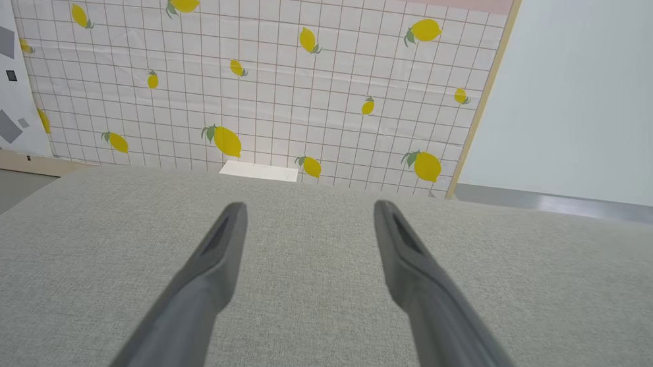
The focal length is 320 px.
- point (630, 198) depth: 1213 millimeters.
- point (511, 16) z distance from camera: 796 millimeters.
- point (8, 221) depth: 305 millimeters.
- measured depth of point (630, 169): 1153 millimeters.
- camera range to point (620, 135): 1094 millimeters.
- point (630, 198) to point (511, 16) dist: 908 millimeters.
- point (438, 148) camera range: 952 millimeters.
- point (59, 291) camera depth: 230 millimeters.
